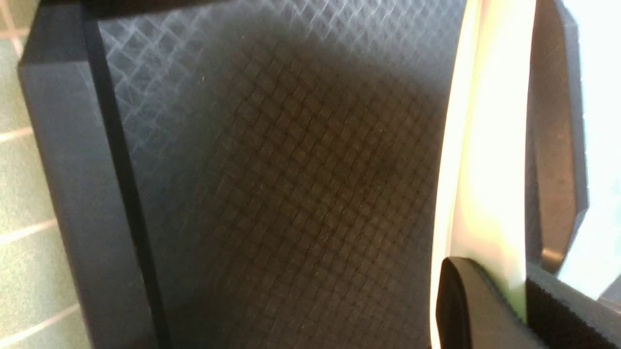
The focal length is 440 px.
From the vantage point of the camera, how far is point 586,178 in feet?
1.350

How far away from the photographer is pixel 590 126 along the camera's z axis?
1.616 feet

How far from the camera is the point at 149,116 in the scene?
0.213 m

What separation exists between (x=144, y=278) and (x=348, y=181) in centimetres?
14.4

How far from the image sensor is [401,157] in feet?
1.047

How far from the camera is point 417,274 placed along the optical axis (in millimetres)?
333

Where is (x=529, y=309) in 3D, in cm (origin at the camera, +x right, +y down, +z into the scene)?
(4.6, 2.7, 9.3)

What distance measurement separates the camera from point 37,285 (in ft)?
0.620

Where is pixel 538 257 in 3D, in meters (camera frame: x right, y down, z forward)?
(0.216, 0.074, 0.420)

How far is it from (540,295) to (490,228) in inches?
0.70

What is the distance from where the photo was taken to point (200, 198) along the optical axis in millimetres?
230

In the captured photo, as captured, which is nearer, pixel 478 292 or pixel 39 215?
pixel 478 292

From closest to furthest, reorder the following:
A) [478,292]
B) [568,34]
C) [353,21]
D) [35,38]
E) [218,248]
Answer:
[478,292] < [35,38] < [218,248] < [353,21] < [568,34]

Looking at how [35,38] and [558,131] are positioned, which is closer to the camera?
[35,38]

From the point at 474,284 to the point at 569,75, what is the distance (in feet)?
1.163

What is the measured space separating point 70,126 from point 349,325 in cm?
20.7

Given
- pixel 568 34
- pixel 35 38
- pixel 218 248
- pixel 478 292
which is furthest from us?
pixel 568 34

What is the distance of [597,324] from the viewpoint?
84 millimetres

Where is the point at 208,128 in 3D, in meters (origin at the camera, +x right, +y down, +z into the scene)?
(-0.054, -0.027, 0.231)

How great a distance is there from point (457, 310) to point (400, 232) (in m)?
0.227

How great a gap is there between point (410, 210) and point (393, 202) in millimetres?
20

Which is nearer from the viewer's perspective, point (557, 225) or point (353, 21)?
point (353, 21)

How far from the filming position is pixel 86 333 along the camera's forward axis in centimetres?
20.1
